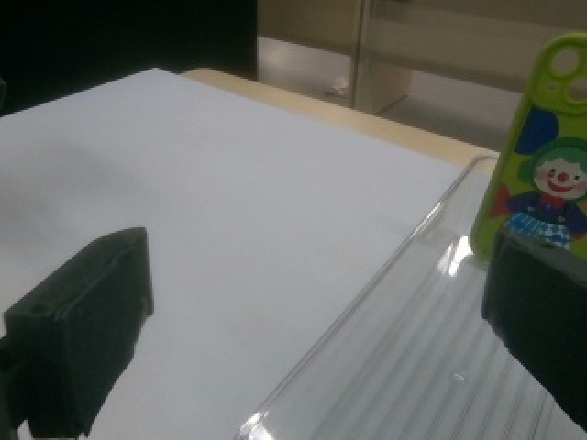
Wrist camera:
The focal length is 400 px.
Q: I want to know how far the surface at (x=468, y=274) is from the camera. I need it in inches. Digits only.
A: 11.4
Q: I want to know how far the surface at (x=206, y=226) is from the camera. I need it in inches. Digits only.
A: 13.2
Q: I want to know how far the surface at (x=52, y=165) is from the camera. I need it in inches. Digits only.
A: 16.2
Q: I want to know how far the surface at (x=494, y=217) is from the camera. I need it in inches. Digits only.
A: 11.1
